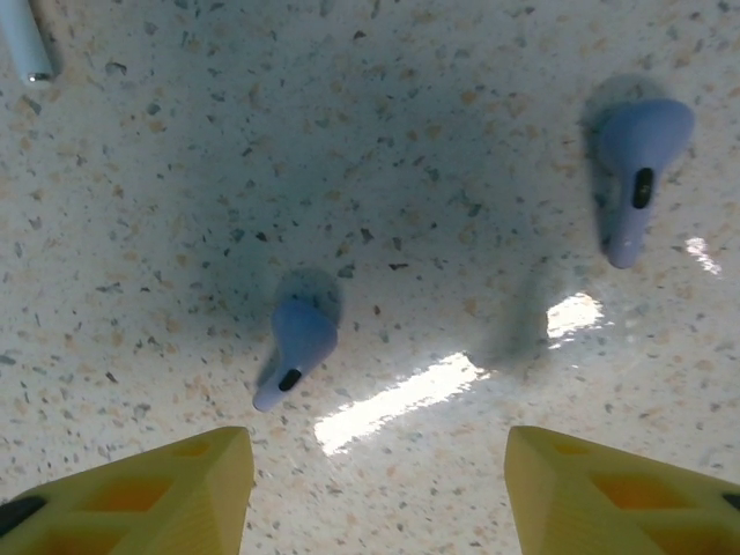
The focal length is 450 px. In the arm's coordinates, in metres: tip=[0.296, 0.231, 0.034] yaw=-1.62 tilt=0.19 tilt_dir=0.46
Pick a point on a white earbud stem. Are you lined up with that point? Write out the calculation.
White earbud stem: at (26, 42)
Where the gripper would land: (386, 392)
Offset right in the picture ≈ -0.072 m
Offset up in the picture ≈ 0.081 m
Picture right, in the arm's axes = (cos(yaw), sin(yaw)) = (cos(-1.62), sin(-1.62)) = (-0.049, -0.999)
Picture up, in the arm's axes = (-sin(yaw), cos(yaw)) = (0.999, -0.049)
Move = offset right · picture right + offset up · picture up = -0.072 · (-0.049, -0.999) + 0.081 · (0.999, -0.049) = (0.084, 0.068) m
Goal = tip + move = (0.296, 0.231) + (0.084, 0.068) = (0.380, 0.299) m
Length of the move = √(0.084² + 0.068²) = 0.108 m
Lined up (within 0.02 m)? 0.108 ≥ 0.02, so no
